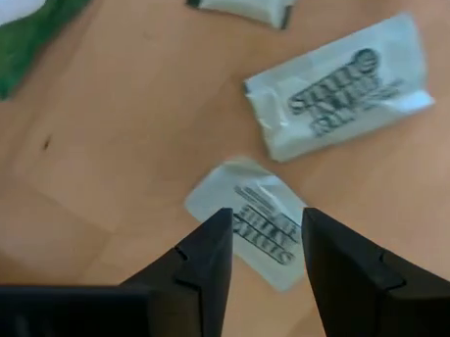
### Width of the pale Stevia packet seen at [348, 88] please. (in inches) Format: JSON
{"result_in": 1.4}

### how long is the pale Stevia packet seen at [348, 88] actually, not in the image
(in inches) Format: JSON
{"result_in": 2.5}

